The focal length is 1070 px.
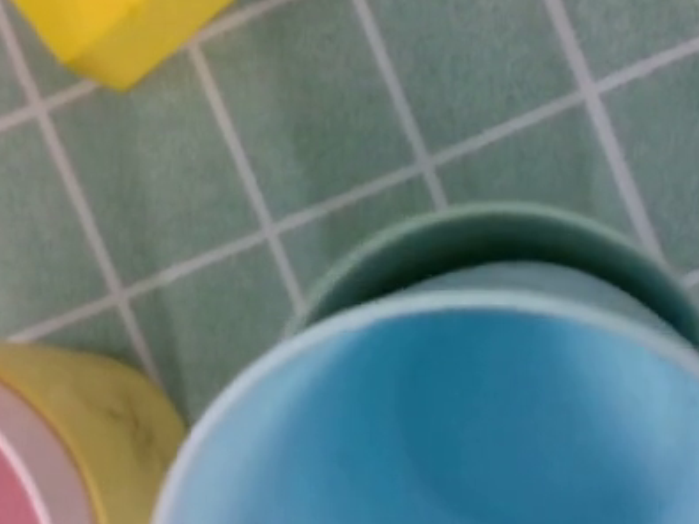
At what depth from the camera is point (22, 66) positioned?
0.268 m

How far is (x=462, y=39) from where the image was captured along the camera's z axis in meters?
0.256

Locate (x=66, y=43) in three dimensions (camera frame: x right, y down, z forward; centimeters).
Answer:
(-5.9, -4.6, 23.1)

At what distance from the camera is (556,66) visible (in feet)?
0.831

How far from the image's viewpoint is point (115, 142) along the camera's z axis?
26.5 cm

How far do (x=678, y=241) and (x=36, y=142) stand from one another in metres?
0.156

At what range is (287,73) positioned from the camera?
261 millimetres

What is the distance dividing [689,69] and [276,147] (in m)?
0.099

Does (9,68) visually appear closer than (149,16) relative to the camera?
No

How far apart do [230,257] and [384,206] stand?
1.56 inches

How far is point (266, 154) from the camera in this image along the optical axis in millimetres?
261

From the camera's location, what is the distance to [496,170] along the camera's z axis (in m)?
0.255

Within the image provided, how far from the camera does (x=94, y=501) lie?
0.174 meters

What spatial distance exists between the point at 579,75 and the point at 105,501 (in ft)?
0.482

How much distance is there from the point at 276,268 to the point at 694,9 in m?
0.115

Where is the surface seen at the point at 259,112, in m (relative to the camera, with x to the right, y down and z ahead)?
(-0.022, -0.036, 0.261)

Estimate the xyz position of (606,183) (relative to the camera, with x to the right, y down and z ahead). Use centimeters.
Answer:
(6.1, -1.9, 25.2)

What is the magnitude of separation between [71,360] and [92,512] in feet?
0.181

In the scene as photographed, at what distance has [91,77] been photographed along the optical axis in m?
0.245

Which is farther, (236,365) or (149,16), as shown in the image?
(236,365)
